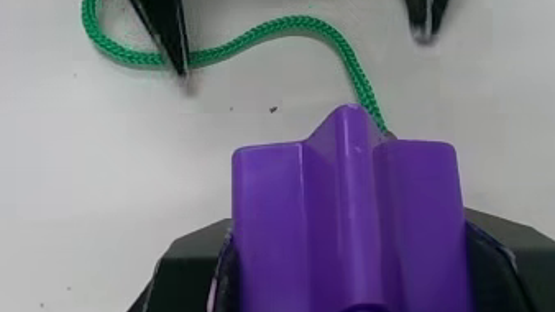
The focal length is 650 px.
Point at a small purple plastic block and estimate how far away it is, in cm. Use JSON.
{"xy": [350, 212], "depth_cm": 7.7}
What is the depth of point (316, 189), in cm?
8.4
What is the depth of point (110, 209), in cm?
11.5
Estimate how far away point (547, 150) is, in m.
0.115
